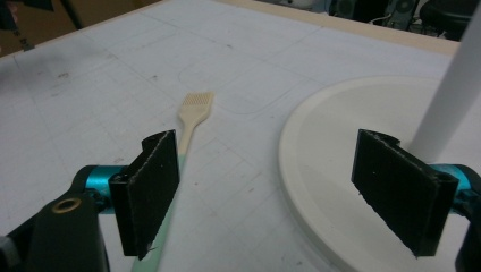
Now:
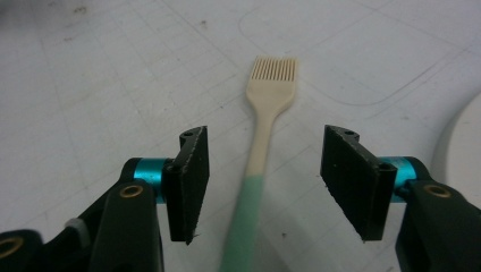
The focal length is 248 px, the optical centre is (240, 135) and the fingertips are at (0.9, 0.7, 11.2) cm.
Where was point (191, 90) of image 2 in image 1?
[144, 117]
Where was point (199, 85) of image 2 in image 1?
[149, 114]
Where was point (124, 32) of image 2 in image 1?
[97, 87]
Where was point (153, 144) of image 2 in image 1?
[118, 149]
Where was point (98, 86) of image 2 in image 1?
[78, 121]
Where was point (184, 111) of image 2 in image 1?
[139, 129]
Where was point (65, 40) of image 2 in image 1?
[52, 95]
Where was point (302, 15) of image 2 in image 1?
[219, 67]
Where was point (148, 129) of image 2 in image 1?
[114, 142]
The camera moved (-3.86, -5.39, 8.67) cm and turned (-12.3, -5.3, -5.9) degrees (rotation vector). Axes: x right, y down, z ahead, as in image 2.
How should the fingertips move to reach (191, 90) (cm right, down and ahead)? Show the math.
Match in image 1: (144, 117)
Lens distortion: small
Without the rotation = (144, 117) rotated by (12.3, 5.3, 5.9) degrees = (171, 54)
Shift in y = 54 - 90 = -36 px
Pixels from centre = 54 - 135 = -81 px
Depth = (focal length · move down - pixels from centre · move ahead) / shift = (248 · (-5.39) - (-81) · 8.67) / (-36) = (-1336.72 - (-702.27)) / (-36) = -634.45 / (-36) = 17.6 cm
Right of the camera = (x - centre x) · depth / focal length = (191 - 240) · 17.6 / 248 = -3.5 cm
Down from the camera = (y - centre y) · depth / focal length = (90 - 135) · 17.6 / 248 = -3.2 cm
Offset = (right, down, depth) - fingertips = (-3.5, -3.2, 17.6) - (0.9, 0.7, 11.2) = (-4.4, -3.9, 6.4) cm
Between the fingers? no
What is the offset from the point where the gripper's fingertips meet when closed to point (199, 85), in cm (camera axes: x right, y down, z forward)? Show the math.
Match in image 1: (149, 114)
Lens distortion: small
Without the rotation = (149, 114) rotated by (12.3, 5.3, 5.9) degrees = (176, 52)
Shift in y = 52 - 85 = -33 px
Pixels from centre = 52 - 135 = -83 px
Depth = (focal length · move down - pixels from centre · move ahead) / shift = (248 · (-5.39) - (-83) · 8.67) / (-33) = (-1336.72 - (-719.61)) / (-33) = -617.11 / (-33) = 18.7 cm
Right of the camera = (x - centre x) · depth / focal length = (199 - 240) · 18.7 / 248 = -3.1 cm
Down from the camera = (y - centre y) · depth / focal length = (85 - 135) · 18.7 / 248 = -3.8 cm
Offset = (right, down, depth) - fingertips = (-3.1, -3.8, 18.7) - (0.9, 0.7, 11.2) = (-4.0, -4.5, 7.5) cm
Between the fingers? no
